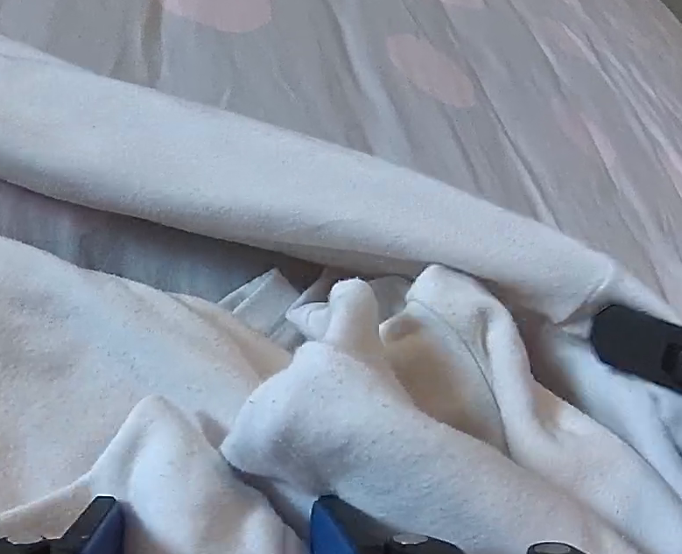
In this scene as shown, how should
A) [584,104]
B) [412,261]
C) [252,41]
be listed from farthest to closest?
[584,104]
[252,41]
[412,261]

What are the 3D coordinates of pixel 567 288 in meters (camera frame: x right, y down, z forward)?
(0.067, 0.002, 0.183)

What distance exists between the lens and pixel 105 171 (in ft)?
0.662

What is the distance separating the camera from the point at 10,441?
155mm

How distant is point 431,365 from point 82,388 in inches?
3.80

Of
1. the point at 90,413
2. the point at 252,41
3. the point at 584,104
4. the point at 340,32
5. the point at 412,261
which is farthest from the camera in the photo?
the point at 584,104

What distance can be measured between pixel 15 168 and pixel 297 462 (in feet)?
0.485

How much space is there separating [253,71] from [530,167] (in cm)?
19.0

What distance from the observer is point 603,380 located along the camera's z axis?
18.5 cm

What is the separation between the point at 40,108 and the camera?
0.204 m

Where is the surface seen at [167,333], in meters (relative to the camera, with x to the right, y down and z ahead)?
(-0.049, 0.016, 0.179)

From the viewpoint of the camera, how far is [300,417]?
126mm

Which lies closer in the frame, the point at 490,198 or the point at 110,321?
the point at 110,321

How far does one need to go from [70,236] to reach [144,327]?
6.3 cm

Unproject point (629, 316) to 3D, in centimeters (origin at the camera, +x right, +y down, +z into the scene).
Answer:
(8.6, 0.9, 17.8)

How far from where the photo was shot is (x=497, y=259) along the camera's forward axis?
18.5 cm

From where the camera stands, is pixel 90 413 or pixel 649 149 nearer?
pixel 90 413

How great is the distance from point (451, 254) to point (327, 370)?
0.234 ft

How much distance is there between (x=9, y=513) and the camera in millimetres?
140

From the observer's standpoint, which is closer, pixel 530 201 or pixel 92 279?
pixel 92 279

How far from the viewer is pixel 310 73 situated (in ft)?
1.142

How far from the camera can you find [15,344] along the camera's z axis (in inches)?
6.61

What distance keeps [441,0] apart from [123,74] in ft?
1.108
